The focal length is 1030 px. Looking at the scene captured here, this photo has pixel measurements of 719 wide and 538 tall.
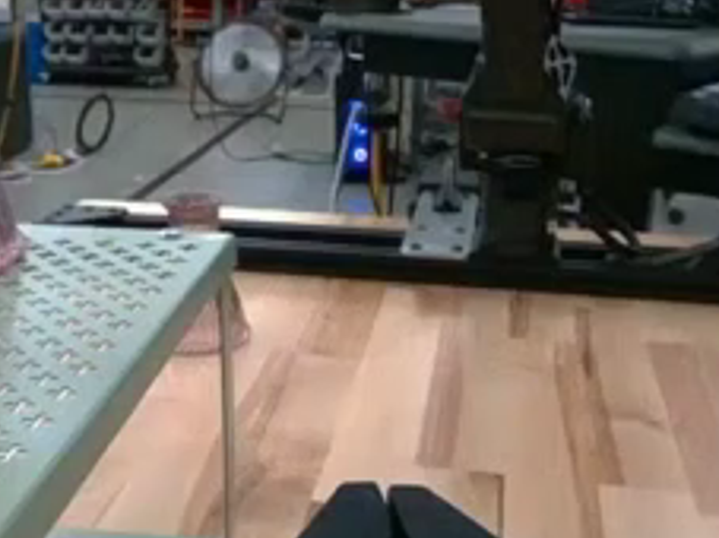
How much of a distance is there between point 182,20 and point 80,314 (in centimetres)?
404.9

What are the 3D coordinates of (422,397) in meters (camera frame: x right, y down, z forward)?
(0.036, 0.076, 0.599)

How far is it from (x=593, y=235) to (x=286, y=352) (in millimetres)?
309

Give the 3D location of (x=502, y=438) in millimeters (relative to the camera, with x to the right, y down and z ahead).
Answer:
(76, 92, 556)

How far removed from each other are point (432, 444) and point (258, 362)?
0.137 metres

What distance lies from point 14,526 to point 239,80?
4.068 metres

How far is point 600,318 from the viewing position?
0.711 m

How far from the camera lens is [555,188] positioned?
773 millimetres

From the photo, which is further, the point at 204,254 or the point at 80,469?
the point at 204,254

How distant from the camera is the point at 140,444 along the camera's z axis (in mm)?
528

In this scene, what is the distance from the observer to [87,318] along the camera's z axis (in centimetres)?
30.9

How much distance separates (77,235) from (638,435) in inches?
13.08

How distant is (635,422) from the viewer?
0.580m

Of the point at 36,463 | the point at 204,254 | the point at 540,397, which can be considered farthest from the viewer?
the point at 540,397

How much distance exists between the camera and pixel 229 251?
1.271 feet

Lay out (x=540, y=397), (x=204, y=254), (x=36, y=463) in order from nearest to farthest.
(x=36, y=463) → (x=204, y=254) → (x=540, y=397)

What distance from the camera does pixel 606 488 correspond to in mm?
518

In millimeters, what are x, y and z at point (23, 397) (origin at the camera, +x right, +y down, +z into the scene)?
(-87, 33, 259)

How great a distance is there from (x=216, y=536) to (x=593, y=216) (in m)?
0.485

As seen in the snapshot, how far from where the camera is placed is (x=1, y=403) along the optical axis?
0.255m

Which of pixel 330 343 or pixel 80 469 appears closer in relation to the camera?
pixel 80 469

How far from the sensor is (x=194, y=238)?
0.379 meters
